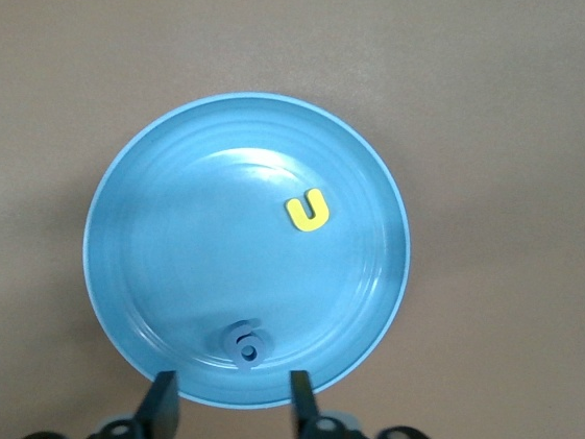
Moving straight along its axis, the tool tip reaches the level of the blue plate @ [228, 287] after 4 inches.
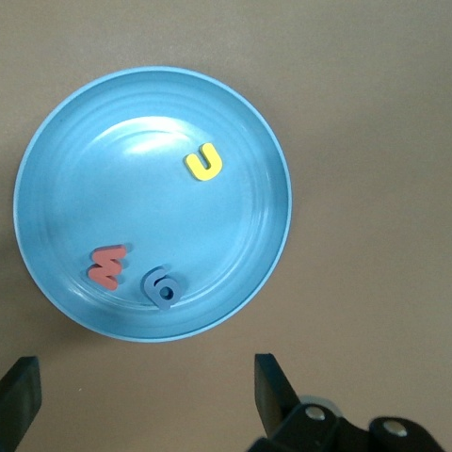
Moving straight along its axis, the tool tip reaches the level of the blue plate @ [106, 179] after 4 inches.
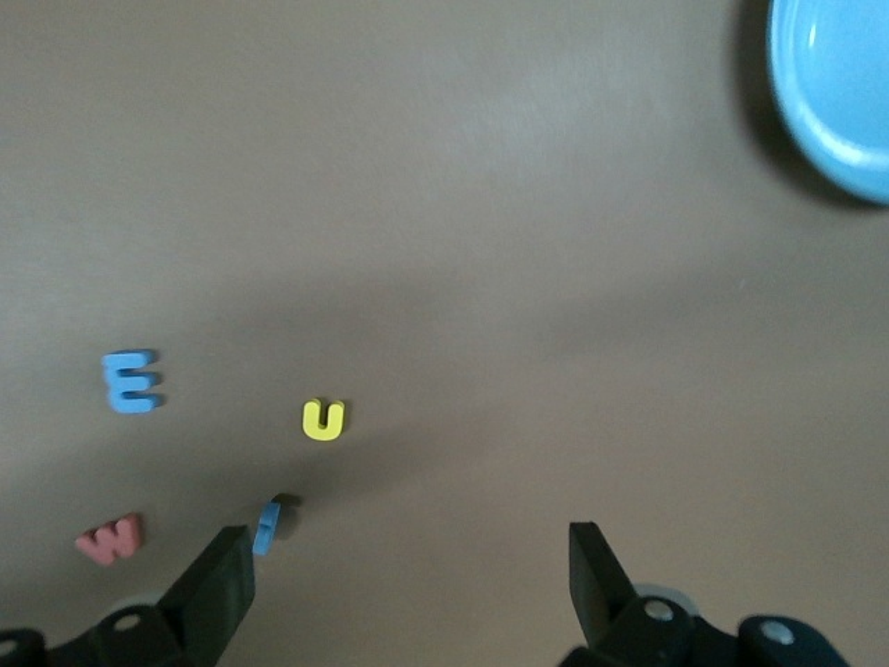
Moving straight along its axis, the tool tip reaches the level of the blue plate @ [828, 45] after 6 inches.
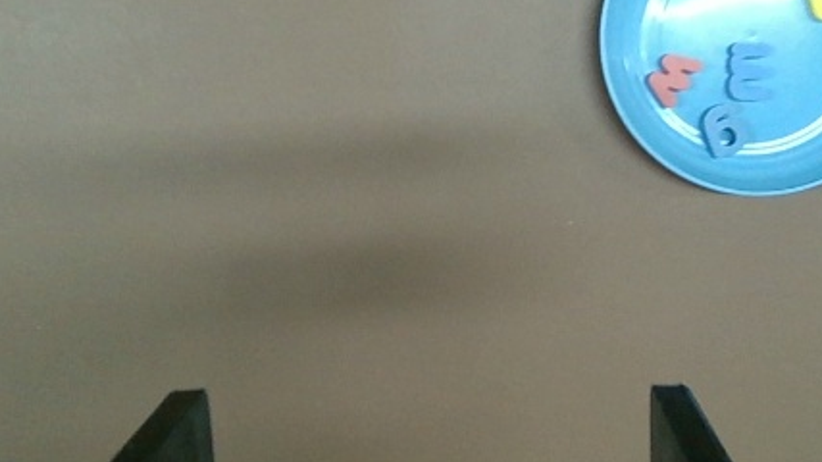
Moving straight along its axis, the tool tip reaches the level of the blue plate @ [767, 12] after 12 inches.
